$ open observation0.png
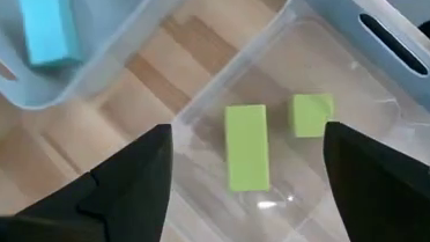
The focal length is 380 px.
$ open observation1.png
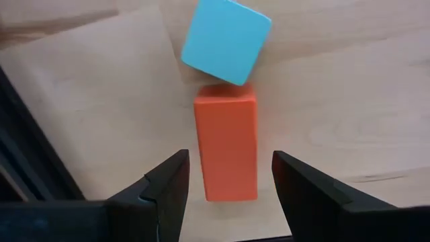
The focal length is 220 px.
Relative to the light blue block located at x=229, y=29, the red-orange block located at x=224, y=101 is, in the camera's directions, 0.1 centimeters to the left, 2.7 centimeters down and 1.3 centimeters forward.
